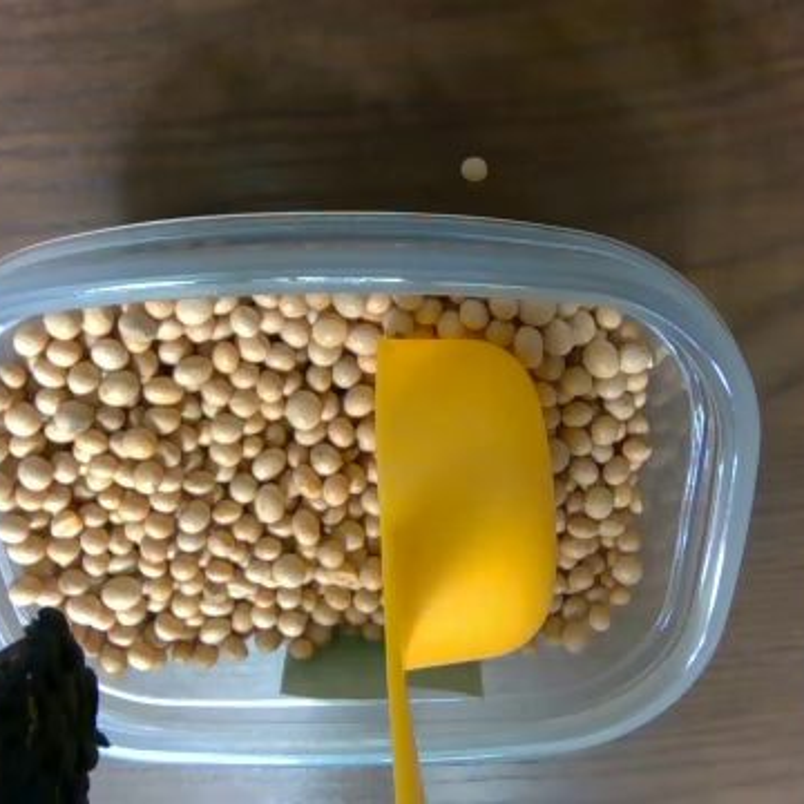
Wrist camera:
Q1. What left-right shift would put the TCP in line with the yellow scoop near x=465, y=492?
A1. Right: 7 millimeters.

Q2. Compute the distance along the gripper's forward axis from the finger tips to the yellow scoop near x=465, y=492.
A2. 42 millimeters.

